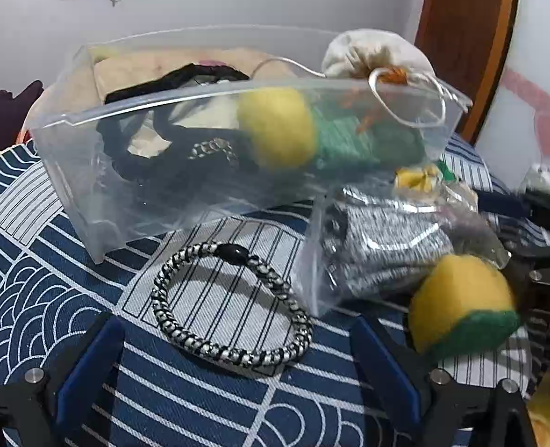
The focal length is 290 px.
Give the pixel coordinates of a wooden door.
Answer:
(466,27)

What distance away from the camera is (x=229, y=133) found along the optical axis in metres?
0.106

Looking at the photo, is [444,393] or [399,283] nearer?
[444,393]

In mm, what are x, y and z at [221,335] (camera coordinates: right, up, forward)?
(-21, -45, 107)

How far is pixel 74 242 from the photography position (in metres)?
0.124

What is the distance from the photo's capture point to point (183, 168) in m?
0.109

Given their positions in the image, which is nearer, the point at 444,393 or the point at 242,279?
the point at 444,393

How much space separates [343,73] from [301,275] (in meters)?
0.129

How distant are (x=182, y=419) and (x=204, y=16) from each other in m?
1.558

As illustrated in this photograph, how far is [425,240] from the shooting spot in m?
0.114

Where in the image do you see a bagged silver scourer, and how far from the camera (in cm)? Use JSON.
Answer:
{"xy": [382, 247], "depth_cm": 11.0}

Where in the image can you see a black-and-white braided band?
[232,303]

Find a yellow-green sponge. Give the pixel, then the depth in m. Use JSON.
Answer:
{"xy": [461, 307], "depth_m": 0.085}

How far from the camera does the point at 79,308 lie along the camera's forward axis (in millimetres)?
102

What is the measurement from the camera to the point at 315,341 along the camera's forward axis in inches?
4.33

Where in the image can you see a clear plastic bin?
(162, 195)

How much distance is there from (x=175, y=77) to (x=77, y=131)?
0.125 metres

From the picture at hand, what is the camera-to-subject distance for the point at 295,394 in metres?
0.094

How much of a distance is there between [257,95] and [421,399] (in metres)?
0.112

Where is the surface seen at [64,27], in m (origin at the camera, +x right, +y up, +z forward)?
(-0.912, 0.928, 0.811)

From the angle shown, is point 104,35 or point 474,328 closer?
point 474,328

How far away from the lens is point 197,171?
0.114 meters
